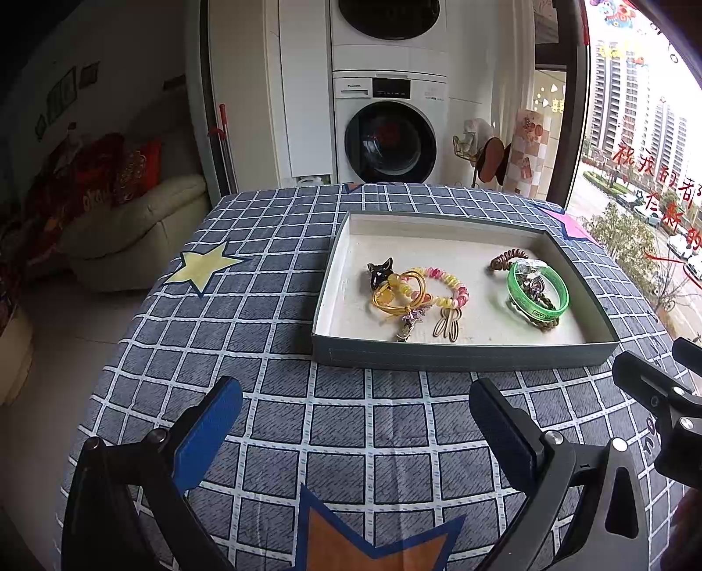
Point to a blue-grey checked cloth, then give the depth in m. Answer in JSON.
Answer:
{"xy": [263, 316], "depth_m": 0.253}

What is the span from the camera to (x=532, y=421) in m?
0.069

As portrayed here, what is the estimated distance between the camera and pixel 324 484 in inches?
5.60

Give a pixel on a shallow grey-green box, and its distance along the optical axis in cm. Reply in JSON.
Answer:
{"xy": [461, 354], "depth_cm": 18.3}

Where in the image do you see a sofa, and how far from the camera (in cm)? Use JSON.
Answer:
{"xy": [132, 224], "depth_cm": 77.1}

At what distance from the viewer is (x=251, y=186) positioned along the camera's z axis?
3.589 feet

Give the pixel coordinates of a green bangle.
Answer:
[536, 292]

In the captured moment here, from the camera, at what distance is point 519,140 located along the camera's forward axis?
834mm

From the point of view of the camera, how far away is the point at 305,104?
113.1 cm

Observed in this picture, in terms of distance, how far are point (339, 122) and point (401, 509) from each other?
1.507 meters

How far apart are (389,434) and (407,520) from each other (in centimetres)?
6.3

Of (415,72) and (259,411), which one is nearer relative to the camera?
(259,411)

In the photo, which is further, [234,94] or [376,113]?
[376,113]

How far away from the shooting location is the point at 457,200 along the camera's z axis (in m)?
0.460

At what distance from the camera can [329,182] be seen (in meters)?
1.456

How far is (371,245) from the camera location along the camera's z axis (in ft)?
1.102

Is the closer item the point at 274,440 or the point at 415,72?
the point at 274,440

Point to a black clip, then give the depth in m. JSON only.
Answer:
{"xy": [380, 276], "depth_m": 0.269}

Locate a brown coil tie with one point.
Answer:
(505, 259)

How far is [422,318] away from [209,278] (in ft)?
0.828

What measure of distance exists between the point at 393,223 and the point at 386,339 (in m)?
0.178

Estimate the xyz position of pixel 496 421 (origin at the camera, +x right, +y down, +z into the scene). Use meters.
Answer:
(0.051, 0.043, 0.080)

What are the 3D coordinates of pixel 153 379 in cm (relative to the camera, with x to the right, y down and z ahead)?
(-18.7, 7.4, 19.4)
